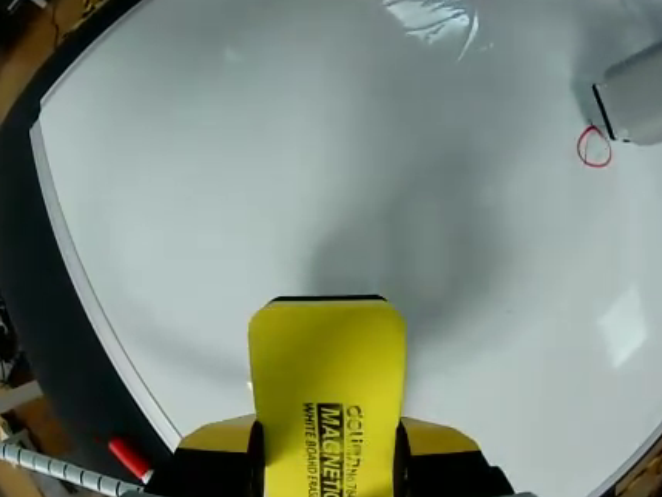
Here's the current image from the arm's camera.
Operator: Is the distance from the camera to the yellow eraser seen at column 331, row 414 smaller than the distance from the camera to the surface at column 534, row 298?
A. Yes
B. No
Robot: A. Yes
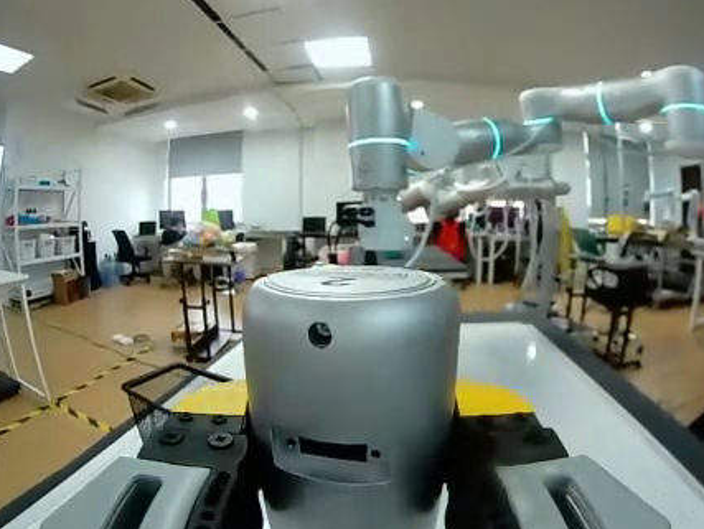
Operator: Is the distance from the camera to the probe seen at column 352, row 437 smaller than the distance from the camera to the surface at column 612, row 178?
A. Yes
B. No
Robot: A. Yes
